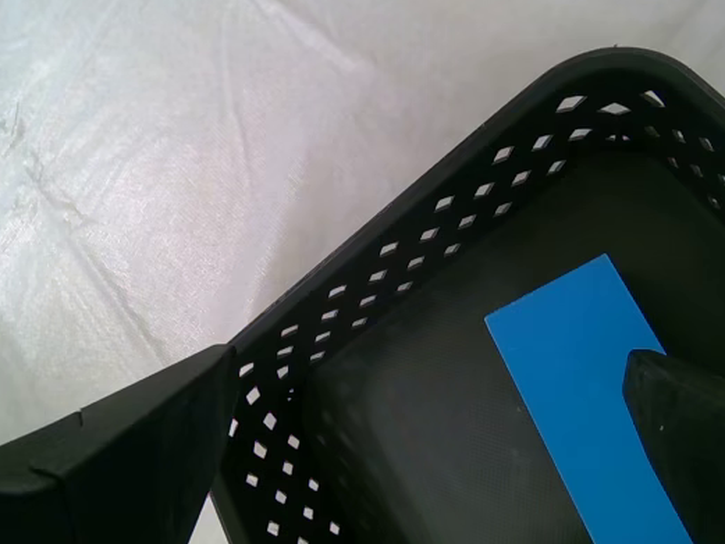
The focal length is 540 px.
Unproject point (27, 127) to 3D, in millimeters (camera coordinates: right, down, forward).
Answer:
(-222, -96, 363)

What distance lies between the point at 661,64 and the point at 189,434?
0.14 m

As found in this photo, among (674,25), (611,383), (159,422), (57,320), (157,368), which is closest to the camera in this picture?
(159,422)

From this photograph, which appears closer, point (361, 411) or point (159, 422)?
point (159, 422)

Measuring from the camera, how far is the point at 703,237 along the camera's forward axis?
17.3cm

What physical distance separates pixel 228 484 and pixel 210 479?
0.313 feet

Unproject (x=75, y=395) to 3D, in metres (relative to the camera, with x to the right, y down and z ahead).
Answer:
(-0.159, 0.069, 0.304)

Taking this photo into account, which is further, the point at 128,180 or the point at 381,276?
the point at 128,180

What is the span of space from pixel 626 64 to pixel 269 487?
0.18 m

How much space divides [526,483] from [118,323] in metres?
0.22

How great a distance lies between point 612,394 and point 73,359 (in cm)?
28.5

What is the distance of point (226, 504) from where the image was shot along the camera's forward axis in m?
0.18

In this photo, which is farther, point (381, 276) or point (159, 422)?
point (381, 276)

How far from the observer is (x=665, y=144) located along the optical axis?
16.6 cm

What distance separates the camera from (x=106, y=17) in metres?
0.34

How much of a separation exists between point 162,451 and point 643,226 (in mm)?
169

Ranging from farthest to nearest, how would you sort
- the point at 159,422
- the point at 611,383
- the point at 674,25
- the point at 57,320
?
the point at 57,320, the point at 674,25, the point at 611,383, the point at 159,422

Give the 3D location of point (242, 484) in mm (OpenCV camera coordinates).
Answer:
(-41, 74, 188)

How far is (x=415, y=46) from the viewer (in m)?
0.23

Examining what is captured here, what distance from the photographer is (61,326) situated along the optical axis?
31.8cm

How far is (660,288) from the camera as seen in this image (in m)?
0.18

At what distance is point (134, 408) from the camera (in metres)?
0.08

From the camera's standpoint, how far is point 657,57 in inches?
5.29
